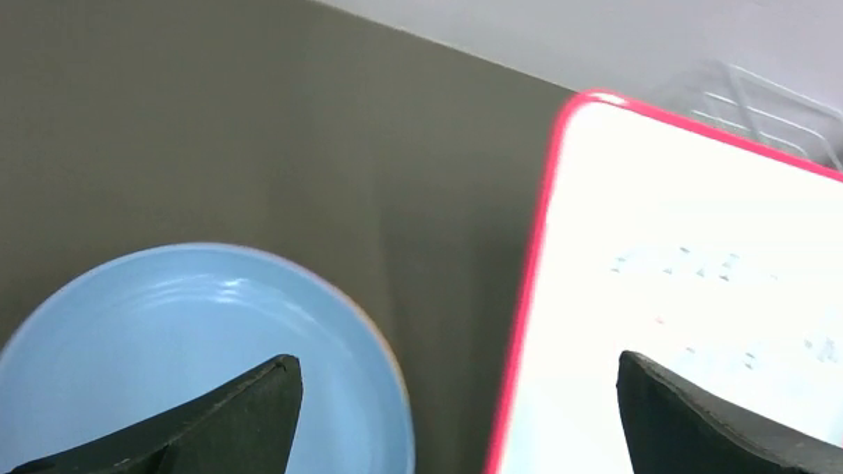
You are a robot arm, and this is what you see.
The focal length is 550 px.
Is the blue plate near column 169, row 395 within a radius of 0.11 m around the gripper fingertips?
A: No
B: Yes
A
